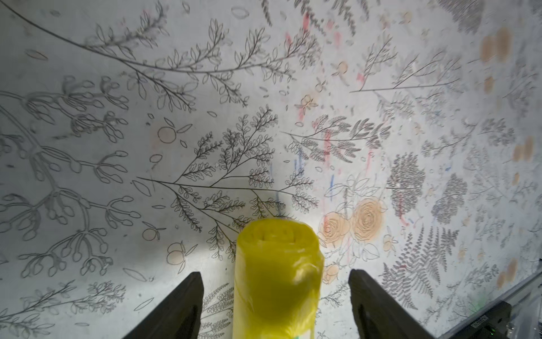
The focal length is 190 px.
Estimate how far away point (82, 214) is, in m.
0.10
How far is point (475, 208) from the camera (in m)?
0.26
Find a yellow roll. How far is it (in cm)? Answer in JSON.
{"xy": [279, 262], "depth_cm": 9.1}
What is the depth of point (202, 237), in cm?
12.2
